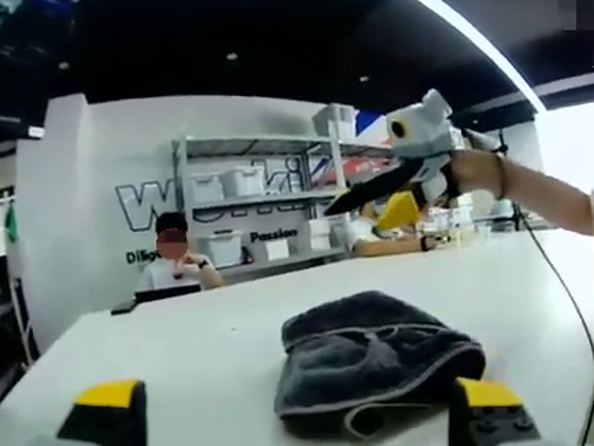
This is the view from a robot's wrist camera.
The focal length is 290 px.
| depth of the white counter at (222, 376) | 37 cm. |
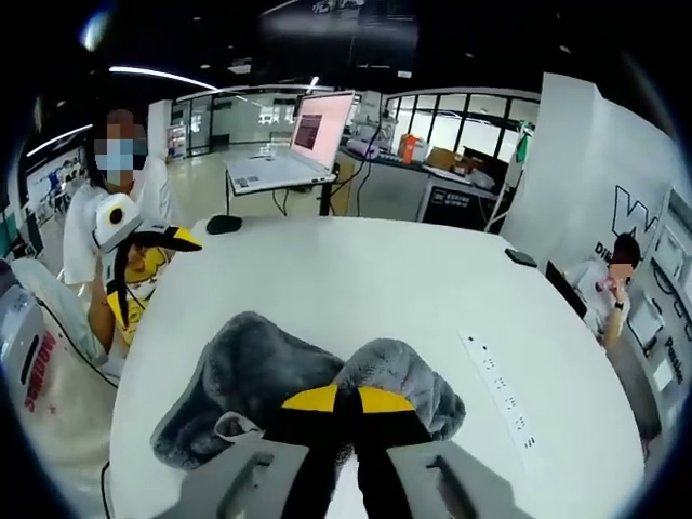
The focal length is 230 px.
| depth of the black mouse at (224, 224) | 52 cm. |
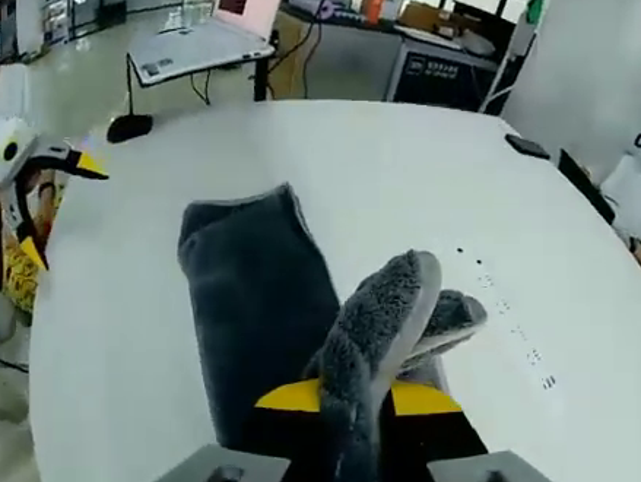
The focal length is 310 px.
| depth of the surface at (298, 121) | 58 cm. |
